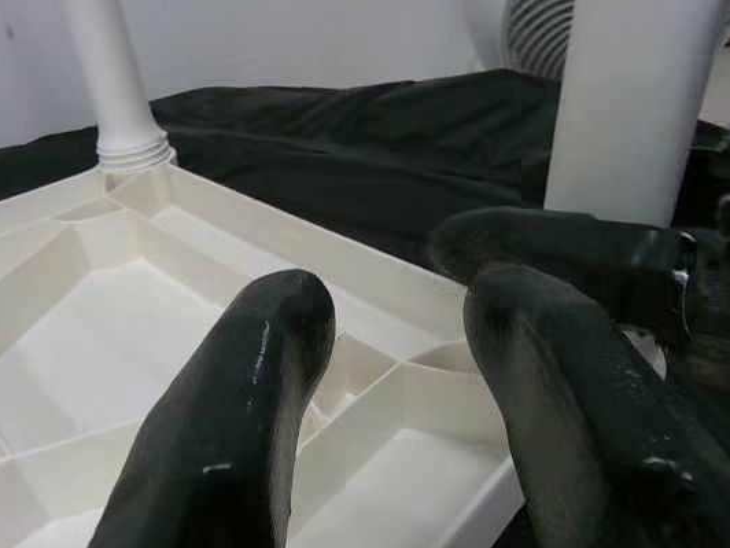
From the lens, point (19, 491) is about 17.4 cm away.
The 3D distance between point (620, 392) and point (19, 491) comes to 18.4 cm.
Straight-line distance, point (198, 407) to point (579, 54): 13.8 cm.
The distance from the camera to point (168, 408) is 6.3 cm.
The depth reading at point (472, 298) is 9.9 cm.
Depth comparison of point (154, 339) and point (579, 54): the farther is point (154, 339).
